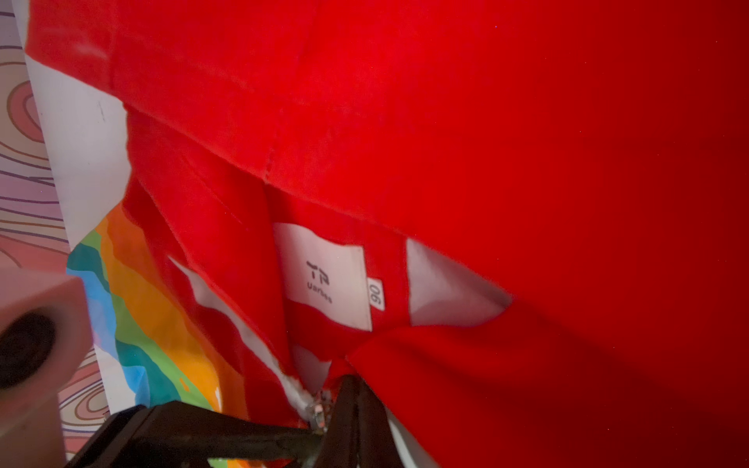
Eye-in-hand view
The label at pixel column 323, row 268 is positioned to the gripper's left.
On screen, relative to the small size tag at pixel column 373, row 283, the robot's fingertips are lower.
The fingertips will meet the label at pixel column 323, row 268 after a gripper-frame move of 17 millimeters left, 32 millimeters up and 22 millimeters forward.
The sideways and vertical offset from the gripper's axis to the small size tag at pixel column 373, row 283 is 2 millimeters right and 33 millimeters up.
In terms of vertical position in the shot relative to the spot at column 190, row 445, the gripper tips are further up.
